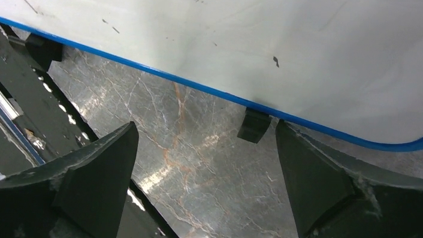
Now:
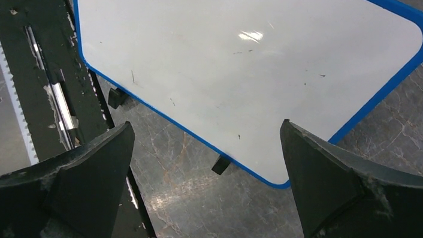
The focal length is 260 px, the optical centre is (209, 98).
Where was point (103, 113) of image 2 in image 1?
[43, 82]
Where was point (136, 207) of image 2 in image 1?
[143, 209]
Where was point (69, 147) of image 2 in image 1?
[23, 145]
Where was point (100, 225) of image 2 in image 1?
on the gripper
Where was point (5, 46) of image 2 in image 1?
out of view
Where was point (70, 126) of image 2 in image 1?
[13, 114]
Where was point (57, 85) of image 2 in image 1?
out of view
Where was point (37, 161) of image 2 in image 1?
out of view
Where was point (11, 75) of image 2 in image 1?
out of view
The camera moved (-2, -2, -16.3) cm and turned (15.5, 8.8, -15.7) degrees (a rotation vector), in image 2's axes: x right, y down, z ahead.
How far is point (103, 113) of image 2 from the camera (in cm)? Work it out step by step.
Match in image 1: (43, 82)
Lens distortion: small
Without the rotation = (43, 82) rotated by (-15.5, -8.8, 15.7) degrees = (-16, 99)
Parallax in x = -16 − 103 = -119 px
Pixels from centre = -16 − 209 = -225 px
Depth = (focal length × move right − pixels from centre × move ahead) ÷ parallax = (260 × (-2) − (-225) × (-16.3)) ÷ (-119) = (-520 − 3667.5) ÷ (-119) = -4187.5 ÷ (-119) = 35.2 cm
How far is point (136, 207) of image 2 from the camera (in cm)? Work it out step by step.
Match in image 1: (143, 209)
Lens distortion: small
Without the rotation = (143, 209) rotated by (-15.5, -8.8, 15.7) degrees = (37, 281)
Parallax in x = 37 − 136 = -99 px
Pixels from centre = 37 − 209 = -172 px
Depth = (focal length × move right − pixels from centre × move ahead) ÷ parallax = (260 × (-2) − (-172) × (-16.3)) ÷ (-99) = (-520 − 2803.6) ÷ (-99) = -3323.6 ÷ (-99) = 33.6 cm
